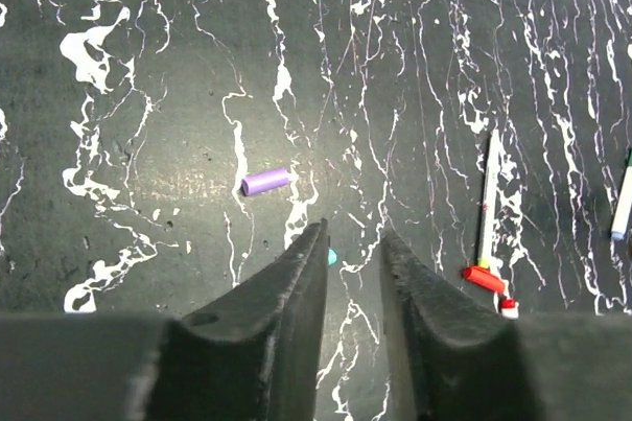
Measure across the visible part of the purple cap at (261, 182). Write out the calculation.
Physical size ≈ 3.3 cm
Endpoints: (243, 187), (288, 176)
Size in pixels = √((288 − 243)² + (187 − 176)²) = 46 px
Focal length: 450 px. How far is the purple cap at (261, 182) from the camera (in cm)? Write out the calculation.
Distance from the camera = focal length × physical size / size in pixels = 450 × 3.3 / 46 = 32.3 cm
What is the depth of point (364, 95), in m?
0.365
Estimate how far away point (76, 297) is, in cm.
25.4
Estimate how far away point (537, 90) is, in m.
0.469
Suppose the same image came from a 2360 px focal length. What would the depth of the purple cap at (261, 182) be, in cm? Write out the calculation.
Distance from the camera = focal length × physical size / size in pixels = 2360 × 3.3 / 46 = 169.3 cm
